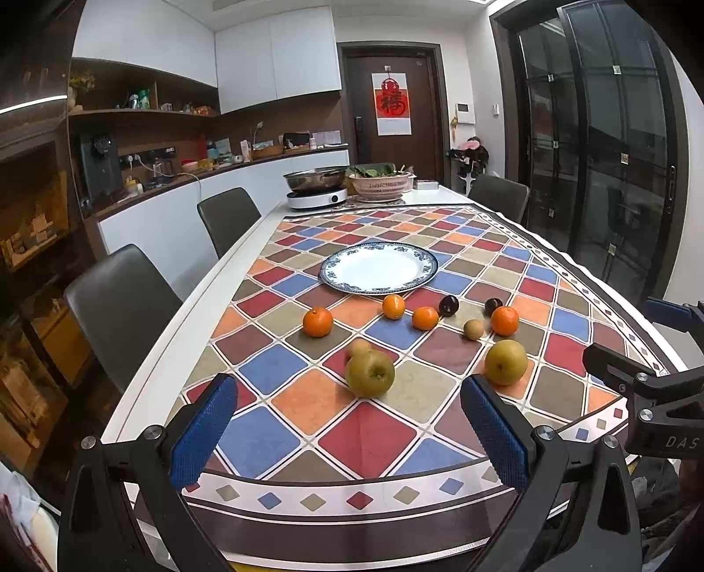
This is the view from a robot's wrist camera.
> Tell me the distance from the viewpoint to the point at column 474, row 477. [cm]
17.4 cm
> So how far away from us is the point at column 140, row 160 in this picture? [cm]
113.8 cm
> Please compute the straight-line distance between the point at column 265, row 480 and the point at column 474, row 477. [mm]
181 mm
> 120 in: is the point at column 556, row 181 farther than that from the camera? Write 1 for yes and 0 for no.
0
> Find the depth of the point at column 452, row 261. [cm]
51.6 cm
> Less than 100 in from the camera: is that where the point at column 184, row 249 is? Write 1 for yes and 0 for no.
1
